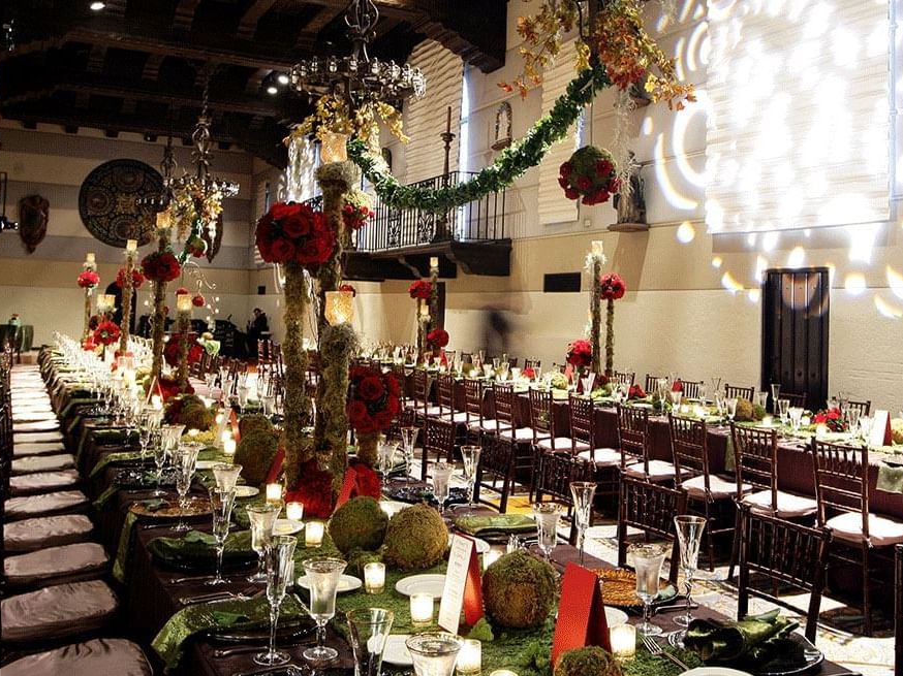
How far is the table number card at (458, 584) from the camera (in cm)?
196.0
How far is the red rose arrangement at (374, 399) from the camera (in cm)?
302.9
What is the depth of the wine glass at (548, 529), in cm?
233.6
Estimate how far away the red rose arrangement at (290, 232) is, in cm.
307.0
